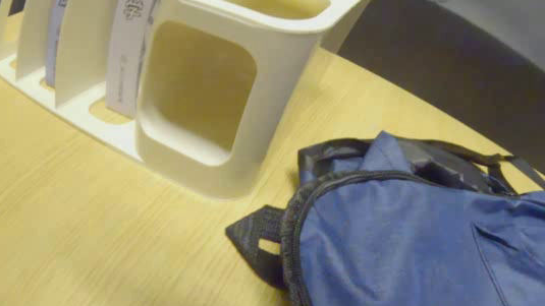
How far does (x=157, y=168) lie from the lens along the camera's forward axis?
28.4 cm

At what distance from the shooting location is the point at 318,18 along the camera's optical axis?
0.184 m

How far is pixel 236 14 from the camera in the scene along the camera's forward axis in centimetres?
17.4

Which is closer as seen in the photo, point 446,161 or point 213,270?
point 213,270

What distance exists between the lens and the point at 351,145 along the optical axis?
29.9cm

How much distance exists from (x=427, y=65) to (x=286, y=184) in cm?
45.1

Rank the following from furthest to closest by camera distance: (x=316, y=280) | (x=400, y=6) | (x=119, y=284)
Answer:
(x=400, y=6) → (x=119, y=284) → (x=316, y=280)

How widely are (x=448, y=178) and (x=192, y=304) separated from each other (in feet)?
0.903

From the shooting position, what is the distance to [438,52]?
55.3 centimetres

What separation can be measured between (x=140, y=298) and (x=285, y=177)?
17.9cm

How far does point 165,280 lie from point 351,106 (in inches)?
15.02

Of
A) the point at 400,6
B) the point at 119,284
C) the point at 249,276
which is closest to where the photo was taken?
the point at 119,284

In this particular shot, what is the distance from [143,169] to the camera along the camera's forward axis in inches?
11.27

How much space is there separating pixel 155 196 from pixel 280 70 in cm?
15.2

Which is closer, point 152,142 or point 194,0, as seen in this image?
point 194,0

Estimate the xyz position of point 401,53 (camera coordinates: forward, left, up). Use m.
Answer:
(0.596, -0.234, 0.230)

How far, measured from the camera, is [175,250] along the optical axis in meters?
0.228

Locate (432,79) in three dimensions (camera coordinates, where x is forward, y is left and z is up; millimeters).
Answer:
(591, -298, 175)

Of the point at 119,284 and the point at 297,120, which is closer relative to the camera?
the point at 119,284

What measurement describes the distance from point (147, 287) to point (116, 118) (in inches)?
7.95

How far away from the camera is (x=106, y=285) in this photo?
19.2 cm

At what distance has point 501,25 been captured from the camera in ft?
1.515

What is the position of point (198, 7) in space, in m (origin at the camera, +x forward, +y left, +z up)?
(0.175, 0.049, 0.095)
